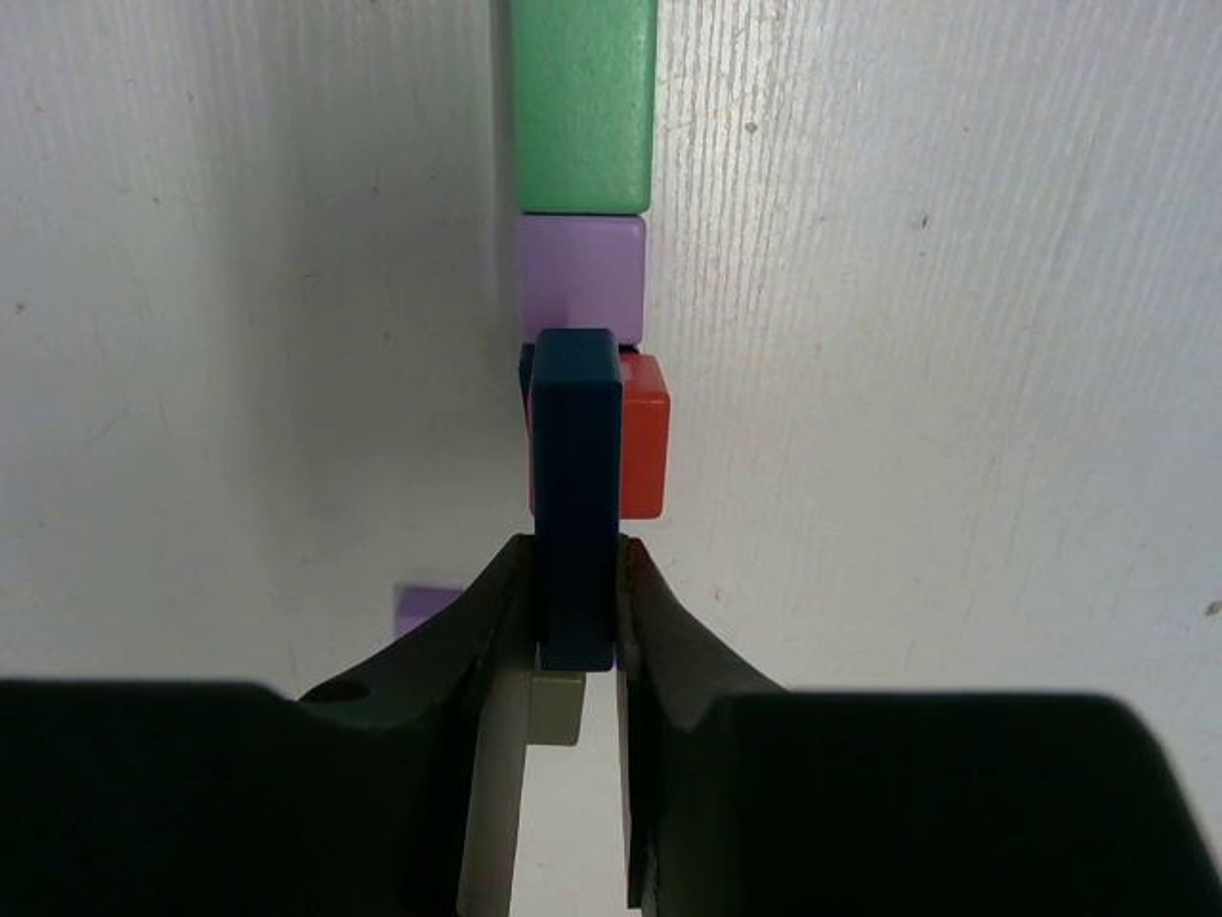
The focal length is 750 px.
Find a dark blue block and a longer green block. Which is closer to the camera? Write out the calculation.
Dark blue block: at (575, 381), depth ≈ 12.0 cm
Longer green block: at (583, 52), depth ≈ 15.2 cm
Compare the depths: 12.0 < 15.2
Closer: dark blue block
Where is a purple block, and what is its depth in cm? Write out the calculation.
Location: (579, 262)
Opposite edges: (521, 278), (645, 281)
Apparent size = √((645 − 521)² + (281 − 278)²) = 124 px
Physical size ≈ 2.9 cm
Distance from the camera = focal length × physical size ÷ apparent size = 750 × 2.9 ÷ 124 = 17.5 cm
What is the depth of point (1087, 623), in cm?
26.4
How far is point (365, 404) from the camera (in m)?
0.215
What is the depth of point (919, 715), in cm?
3.3
